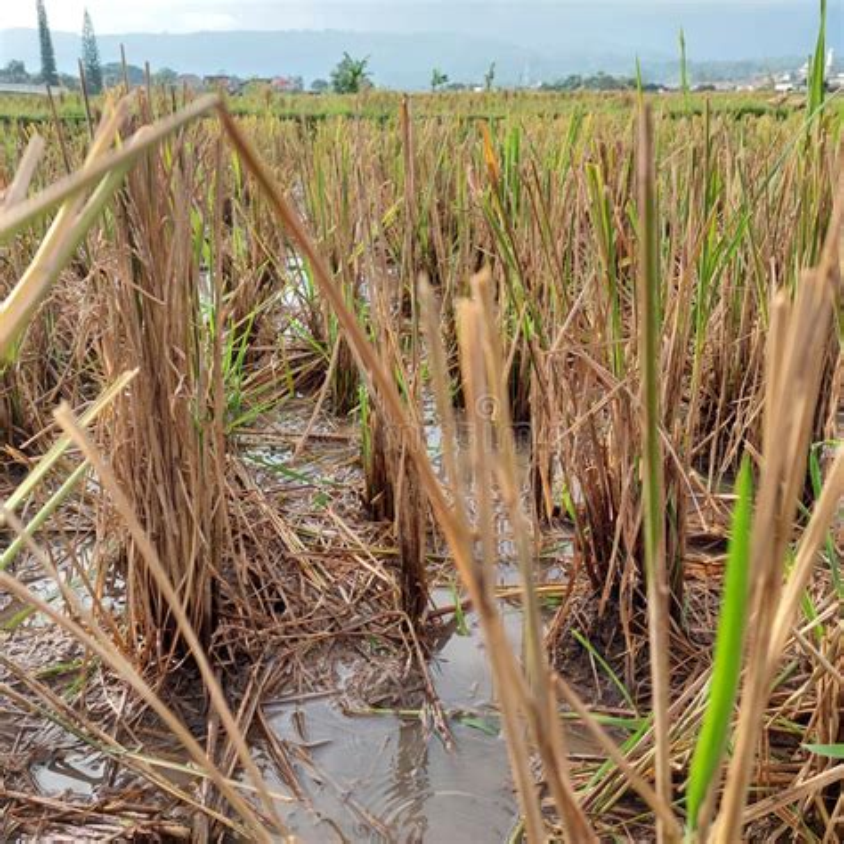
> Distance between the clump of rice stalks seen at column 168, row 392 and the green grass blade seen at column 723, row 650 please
~24.5 inches.
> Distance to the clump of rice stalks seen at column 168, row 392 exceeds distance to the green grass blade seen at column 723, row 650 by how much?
~19.6 inches.
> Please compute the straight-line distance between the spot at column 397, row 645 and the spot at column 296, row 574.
~6.0 inches.
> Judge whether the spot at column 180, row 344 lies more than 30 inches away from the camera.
Yes.
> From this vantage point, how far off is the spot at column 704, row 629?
~48.8 inches.
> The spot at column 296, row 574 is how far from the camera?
~53.7 inches.
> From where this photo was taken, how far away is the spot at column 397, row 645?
~49.9 inches.
